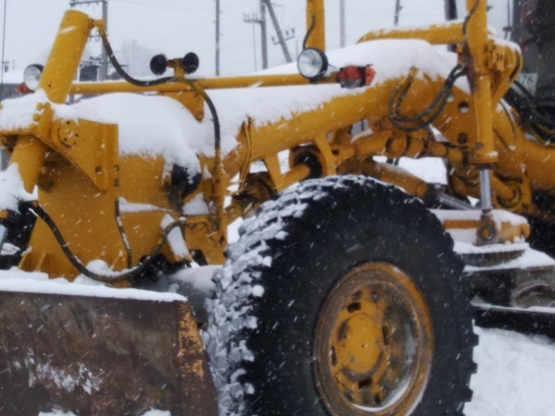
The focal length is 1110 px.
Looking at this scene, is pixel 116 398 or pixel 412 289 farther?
pixel 412 289

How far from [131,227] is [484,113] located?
2176 millimetres

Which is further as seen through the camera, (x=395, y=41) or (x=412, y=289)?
(x=395, y=41)

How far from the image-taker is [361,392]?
417cm

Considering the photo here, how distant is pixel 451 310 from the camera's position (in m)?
4.40

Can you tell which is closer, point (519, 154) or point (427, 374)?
point (427, 374)

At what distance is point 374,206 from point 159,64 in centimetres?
124

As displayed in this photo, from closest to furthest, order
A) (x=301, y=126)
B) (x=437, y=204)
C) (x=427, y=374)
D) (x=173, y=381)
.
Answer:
(x=173, y=381), (x=427, y=374), (x=301, y=126), (x=437, y=204)

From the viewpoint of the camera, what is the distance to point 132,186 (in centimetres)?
457

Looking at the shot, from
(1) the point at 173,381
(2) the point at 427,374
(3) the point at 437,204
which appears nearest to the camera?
(1) the point at 173,381

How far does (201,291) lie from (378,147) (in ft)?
5.46

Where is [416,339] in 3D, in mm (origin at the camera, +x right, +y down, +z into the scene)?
(536, 507, 4297)

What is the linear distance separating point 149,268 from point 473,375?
150cm

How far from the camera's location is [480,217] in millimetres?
5865

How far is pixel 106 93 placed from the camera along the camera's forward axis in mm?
5231

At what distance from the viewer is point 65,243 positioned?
4.53 m

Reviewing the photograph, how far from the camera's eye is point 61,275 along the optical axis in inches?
184

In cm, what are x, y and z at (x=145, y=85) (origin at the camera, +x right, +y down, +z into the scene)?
(-58, -54, 487)

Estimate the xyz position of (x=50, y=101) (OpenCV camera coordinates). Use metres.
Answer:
(-0.88, -0.41, 4.33)

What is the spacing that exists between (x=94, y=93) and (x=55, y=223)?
1160 mm

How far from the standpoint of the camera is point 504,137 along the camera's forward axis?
6483 mm

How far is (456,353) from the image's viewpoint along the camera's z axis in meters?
4.38

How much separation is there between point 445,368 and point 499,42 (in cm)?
223
